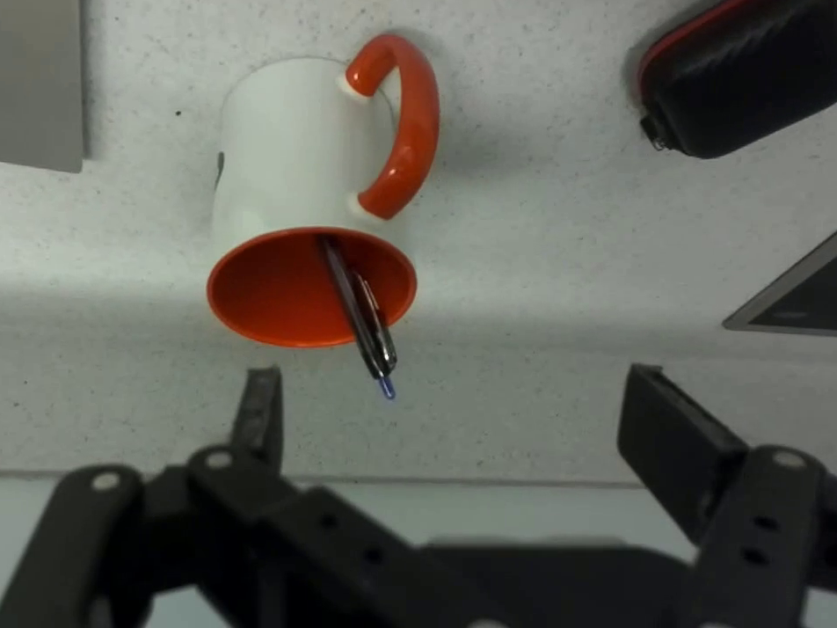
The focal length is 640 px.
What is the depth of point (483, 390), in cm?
47.1
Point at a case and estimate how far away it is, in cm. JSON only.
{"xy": [753, 78], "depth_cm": 25.4}
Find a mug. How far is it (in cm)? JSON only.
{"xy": [287, 153], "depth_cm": 24.1}
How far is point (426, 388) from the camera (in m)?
0.465
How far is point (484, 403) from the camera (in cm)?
46.5
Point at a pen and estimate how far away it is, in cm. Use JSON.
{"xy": [360, 318], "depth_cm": 26.9}
